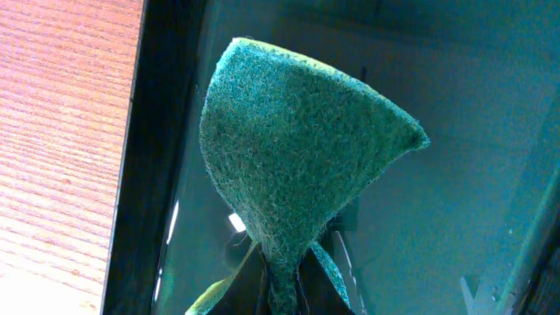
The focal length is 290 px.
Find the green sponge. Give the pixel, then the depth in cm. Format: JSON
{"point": [297, 149], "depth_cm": 8}
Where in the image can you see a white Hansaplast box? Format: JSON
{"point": null}
